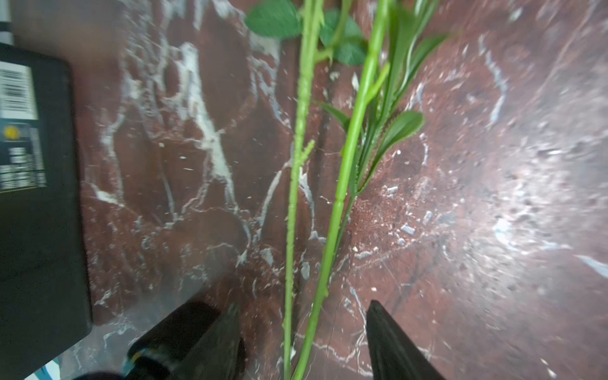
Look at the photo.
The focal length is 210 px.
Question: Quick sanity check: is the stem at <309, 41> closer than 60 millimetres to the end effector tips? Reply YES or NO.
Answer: NO

